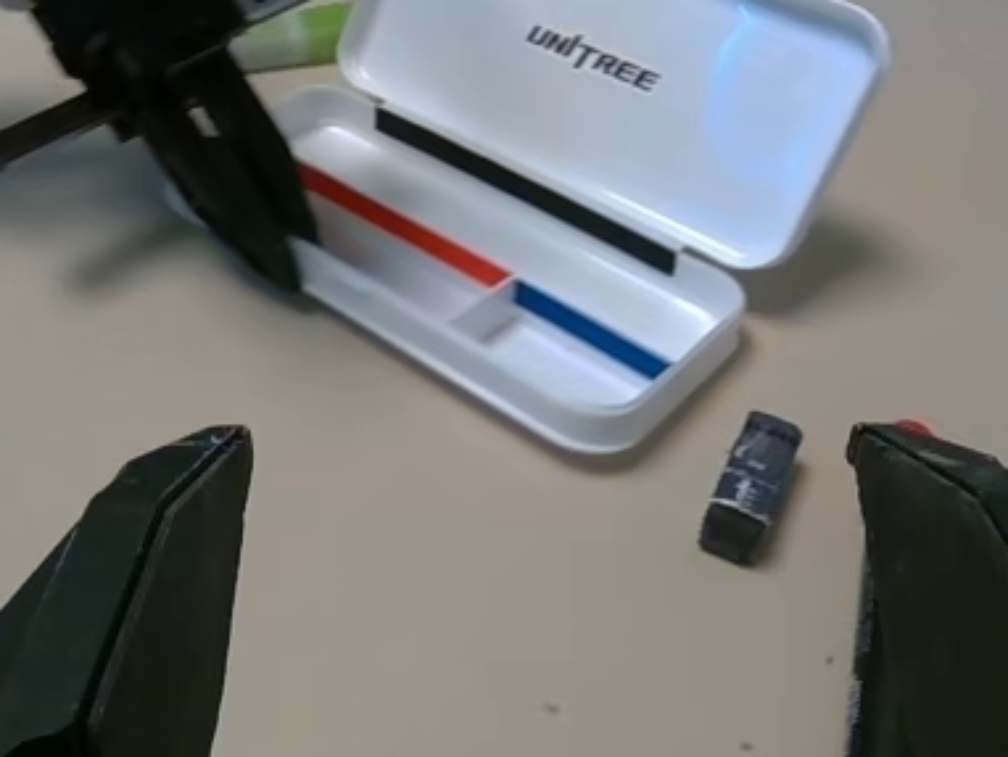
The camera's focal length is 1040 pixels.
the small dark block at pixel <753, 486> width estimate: 18 millimeters
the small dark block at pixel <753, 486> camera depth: 269 millimeters
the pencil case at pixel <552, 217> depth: 364 millimeters
